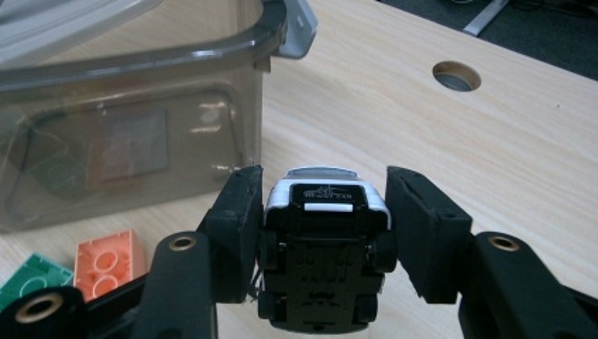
Query: 300 mm — is the orange brick at column 106, row 260 closer than that to the camera? Reply YES or NO.
Result: YES
Query: Is the distance from the camera to the green brick at column 27, row 278 greater than the distance to pixel column 168, row 78? Reply YES or NO.
Result: YES
Query: Looking at this photo, what's the depth of the small toy car at column 320, row 260? (Unit: mm)
Result: 87
Query: Depth-wise, how much farther is pixel column 533, row 147 than pixel column 296, row 319? (Unit: mm)
Result: 172
Query: Give me the range from the camera to pixel column 322, row 250. (Unit: mm)
Result: 86
